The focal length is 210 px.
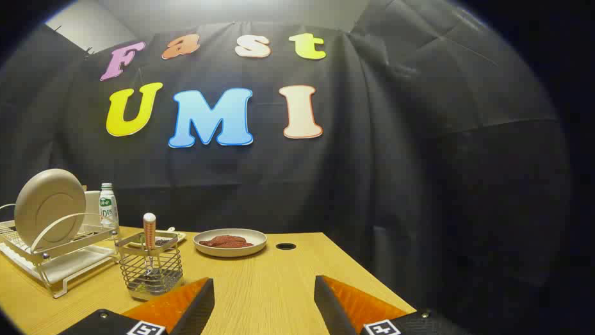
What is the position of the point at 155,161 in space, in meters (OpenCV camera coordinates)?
(-0.565, -0.051, 0.709)

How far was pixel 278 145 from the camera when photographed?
82.9cm

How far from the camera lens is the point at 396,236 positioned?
0.69 metres

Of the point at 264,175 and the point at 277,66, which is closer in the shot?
the point at 264,175

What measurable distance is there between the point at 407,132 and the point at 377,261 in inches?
22.99

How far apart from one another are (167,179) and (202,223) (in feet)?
0.81

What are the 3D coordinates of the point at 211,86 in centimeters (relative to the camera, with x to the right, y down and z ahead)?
(-36.1, -42.9, 82.0)

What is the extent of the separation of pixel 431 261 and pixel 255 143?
826mm

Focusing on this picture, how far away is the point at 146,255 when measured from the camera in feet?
0.59

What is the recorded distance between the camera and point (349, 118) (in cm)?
89.7

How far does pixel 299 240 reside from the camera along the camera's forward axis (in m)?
0.61

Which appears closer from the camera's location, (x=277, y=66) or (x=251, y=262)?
(x=251, y=262)

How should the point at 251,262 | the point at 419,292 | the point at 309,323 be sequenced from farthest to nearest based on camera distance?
the point at 419,292
the point at 251,262
the point at 309,323

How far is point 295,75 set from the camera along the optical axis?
0.92 metres

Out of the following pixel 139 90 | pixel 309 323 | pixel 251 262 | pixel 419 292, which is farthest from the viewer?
pixel 139 90

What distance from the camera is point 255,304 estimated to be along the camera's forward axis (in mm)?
218

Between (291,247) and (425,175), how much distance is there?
0.54 m

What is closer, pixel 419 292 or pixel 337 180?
pixel 419 292

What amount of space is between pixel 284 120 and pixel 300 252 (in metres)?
0.60

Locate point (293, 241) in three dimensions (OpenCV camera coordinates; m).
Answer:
(-0.008, 0.253, 0.597)

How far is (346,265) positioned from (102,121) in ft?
3.94

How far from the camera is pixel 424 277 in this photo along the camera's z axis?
1.758ft

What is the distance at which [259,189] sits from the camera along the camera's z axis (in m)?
0.78
